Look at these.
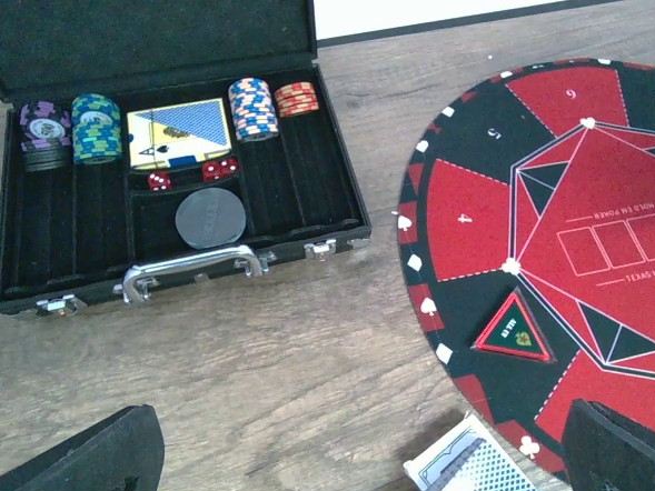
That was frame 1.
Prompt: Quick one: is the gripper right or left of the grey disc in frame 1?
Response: right

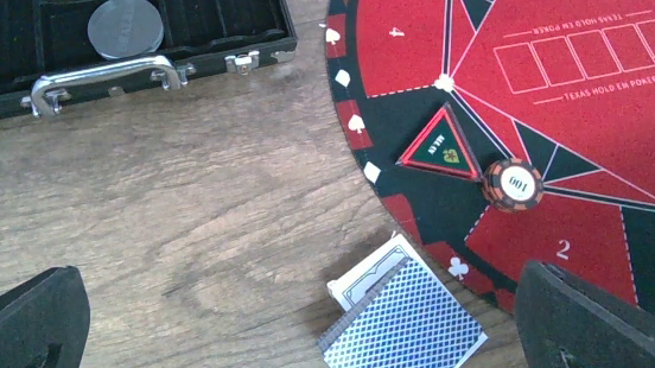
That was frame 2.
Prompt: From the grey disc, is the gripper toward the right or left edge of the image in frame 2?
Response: right

